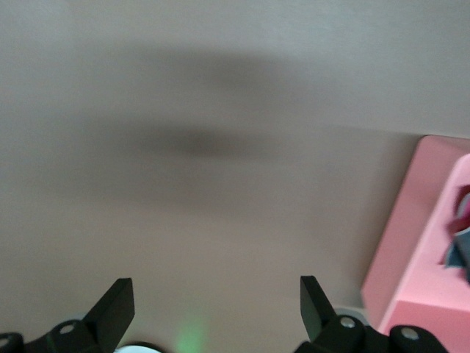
What's the camera's distance to the cloth near (459, 234) in inches? Digits only.
16.0

Work out how far left or right the cloth near (459, 234) is from the claw. Answer in inches.
right by 13.2

